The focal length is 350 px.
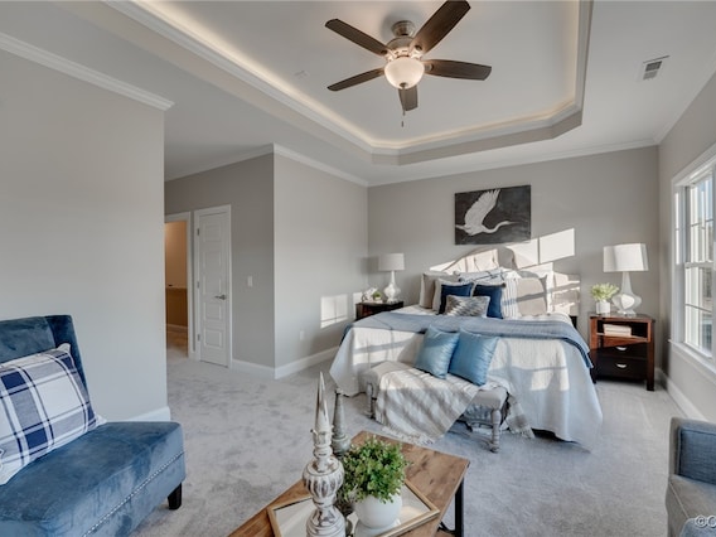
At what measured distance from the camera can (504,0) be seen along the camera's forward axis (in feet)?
7.00

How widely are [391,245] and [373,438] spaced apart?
14.4 feet

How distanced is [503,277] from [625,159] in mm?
1924

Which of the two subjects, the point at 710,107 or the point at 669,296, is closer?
the point at 710,107

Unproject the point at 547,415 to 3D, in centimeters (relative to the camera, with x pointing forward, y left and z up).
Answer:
(246, -137, -106)

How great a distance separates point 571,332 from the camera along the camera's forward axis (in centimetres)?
278

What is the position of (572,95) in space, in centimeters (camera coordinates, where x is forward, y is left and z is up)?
(330, -209, 168)

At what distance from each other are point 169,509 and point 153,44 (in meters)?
2.81

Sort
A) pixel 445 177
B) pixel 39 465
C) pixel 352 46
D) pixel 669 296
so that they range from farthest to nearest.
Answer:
pixel 445 177, pixel 669 296, pixel 352 46, pixel 39 465

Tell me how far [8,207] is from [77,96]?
2.95 ft

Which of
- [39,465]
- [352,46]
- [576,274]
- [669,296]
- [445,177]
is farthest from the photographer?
[445,177]

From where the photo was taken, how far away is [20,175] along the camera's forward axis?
2.27m

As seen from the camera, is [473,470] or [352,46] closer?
[473,470]

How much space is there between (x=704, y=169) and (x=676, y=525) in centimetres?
267

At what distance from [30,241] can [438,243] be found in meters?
4.35

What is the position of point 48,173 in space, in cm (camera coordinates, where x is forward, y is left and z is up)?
(239, 204, 63)

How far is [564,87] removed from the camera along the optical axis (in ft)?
10.3

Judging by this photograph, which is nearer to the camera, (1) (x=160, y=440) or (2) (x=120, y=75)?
(1) (x=160, y=440)

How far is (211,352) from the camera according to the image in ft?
15.6

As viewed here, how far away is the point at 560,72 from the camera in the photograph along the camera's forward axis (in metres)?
2.90

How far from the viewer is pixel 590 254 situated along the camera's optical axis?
4.12 m

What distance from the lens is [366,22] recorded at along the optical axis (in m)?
2.35

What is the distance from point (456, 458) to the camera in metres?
1.57
